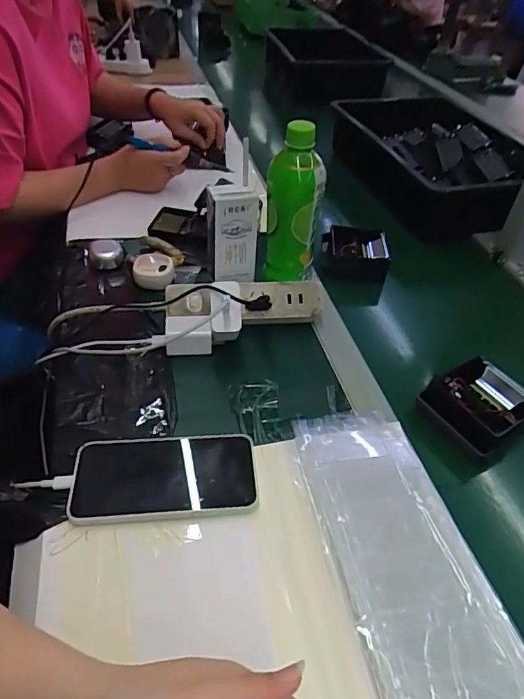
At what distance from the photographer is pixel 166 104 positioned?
78.8 centimetres

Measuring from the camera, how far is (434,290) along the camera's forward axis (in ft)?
2.425

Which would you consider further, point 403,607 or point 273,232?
point 273,232

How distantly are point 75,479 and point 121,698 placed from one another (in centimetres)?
20.0

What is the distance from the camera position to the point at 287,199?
51.9cm

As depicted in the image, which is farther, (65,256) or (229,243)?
(65,256)

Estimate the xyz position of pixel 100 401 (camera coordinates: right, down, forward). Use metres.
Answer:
(-0.163, 0.052, 0.482)

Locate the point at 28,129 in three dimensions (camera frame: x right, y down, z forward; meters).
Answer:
(-0.306, -0.288, 0.629)

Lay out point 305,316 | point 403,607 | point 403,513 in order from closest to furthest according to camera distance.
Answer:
point 403,607 < point 403,513 < point 305,316

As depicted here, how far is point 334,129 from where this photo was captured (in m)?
0.887

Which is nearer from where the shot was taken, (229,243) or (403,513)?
(403,513)

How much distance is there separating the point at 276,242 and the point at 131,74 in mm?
801

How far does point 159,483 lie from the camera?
41.4 cm

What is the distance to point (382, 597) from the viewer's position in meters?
0.344

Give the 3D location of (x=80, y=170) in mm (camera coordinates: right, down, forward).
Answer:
(-268, -264, 707)

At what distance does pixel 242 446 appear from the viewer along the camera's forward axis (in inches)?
17.71

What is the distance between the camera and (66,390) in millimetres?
495

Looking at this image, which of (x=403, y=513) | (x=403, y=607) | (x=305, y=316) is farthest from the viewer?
(x=305, y=316)

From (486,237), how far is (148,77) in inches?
34.14

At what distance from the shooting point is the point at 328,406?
497 millimetres

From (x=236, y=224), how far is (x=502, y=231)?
0.405 m

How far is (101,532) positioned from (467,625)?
0.284 m

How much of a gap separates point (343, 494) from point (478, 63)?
48.80 inches
